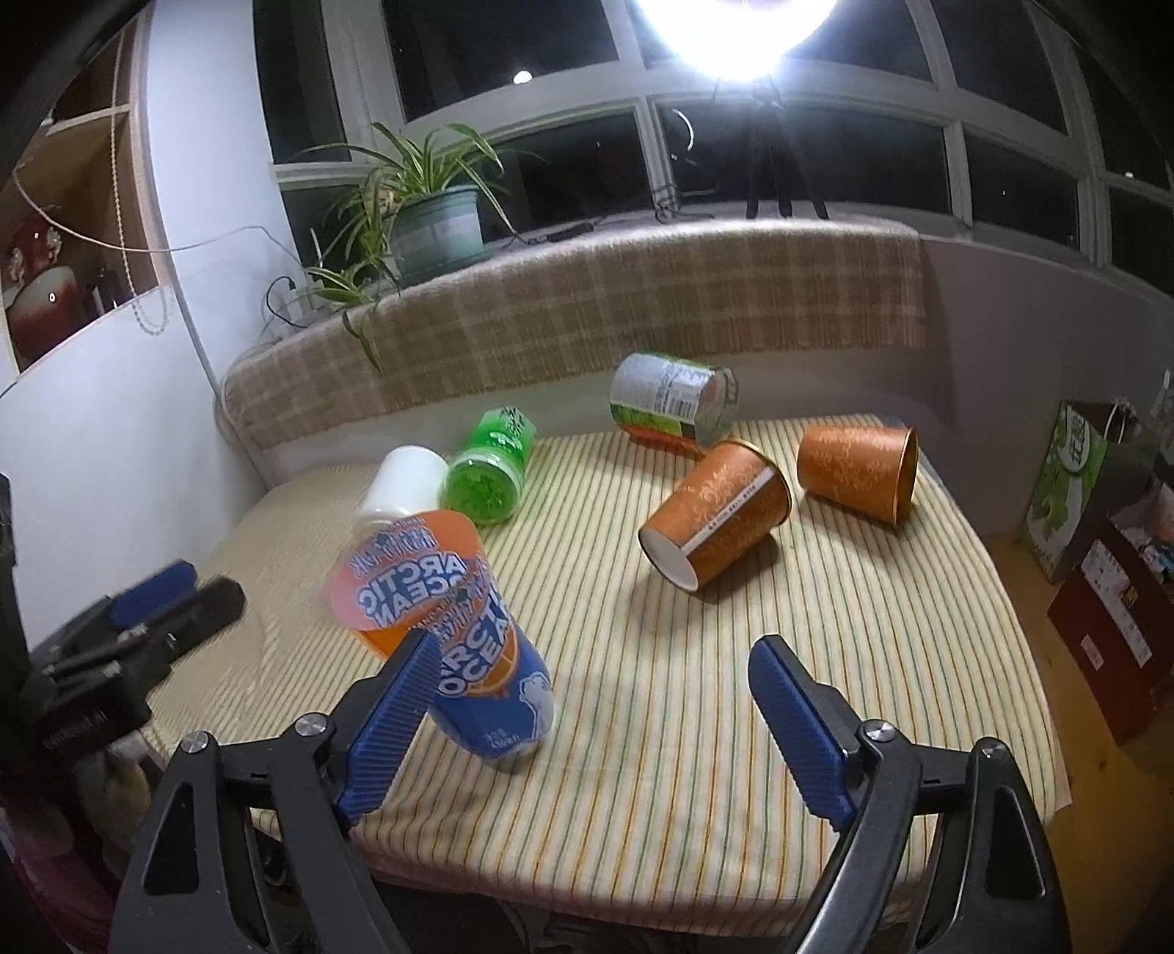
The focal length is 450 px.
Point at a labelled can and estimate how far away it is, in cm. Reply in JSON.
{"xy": [679, 405], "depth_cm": 36.9}
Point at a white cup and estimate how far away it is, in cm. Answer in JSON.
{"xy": [405, 488], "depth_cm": 34.0}
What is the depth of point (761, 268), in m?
0.367
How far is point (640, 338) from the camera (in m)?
0.433
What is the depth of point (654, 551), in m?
0.288
